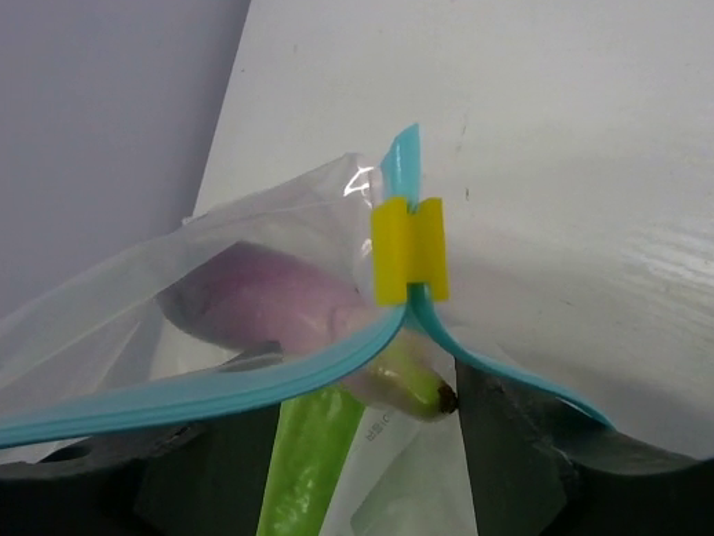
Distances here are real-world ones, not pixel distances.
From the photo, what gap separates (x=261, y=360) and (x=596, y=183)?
0.380 feet

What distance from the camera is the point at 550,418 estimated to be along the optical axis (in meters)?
0.09

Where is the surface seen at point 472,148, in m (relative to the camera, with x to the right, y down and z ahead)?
(0.047, -0.049, 0.221)

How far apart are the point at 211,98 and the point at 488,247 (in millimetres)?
452

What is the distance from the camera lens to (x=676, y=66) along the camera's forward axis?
153mm

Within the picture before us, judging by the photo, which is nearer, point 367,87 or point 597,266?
point 597,266

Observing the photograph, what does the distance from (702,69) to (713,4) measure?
0.74 inches

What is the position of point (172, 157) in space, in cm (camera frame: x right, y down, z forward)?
(-18.8, -11.3, 57.1)

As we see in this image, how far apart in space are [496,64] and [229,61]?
418mm

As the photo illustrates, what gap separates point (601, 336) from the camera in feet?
0.51

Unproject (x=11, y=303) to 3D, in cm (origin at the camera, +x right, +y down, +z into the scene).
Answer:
(-33.4, 3.5, 54.1)

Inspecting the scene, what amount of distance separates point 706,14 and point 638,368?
0.334 ft

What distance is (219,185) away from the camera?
1.615ft

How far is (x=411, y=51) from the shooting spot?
274 mm

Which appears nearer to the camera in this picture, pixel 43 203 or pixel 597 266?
pixel 597 266

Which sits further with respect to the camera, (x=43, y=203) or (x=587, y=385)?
(x=43, y=203)

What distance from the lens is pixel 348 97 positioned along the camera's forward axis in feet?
1.05

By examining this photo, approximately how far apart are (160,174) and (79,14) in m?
0.15

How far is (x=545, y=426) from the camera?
3.25 inches

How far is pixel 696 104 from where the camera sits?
14.6cm

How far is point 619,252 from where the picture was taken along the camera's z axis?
0.512ft

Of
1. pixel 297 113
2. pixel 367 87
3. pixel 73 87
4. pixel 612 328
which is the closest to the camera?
pixel 612 328

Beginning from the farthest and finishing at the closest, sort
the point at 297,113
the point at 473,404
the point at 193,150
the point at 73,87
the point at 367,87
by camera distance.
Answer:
the point at 193,150, the point at 73,87, the point at 297,113, the point at 367,87, the point at 473,404
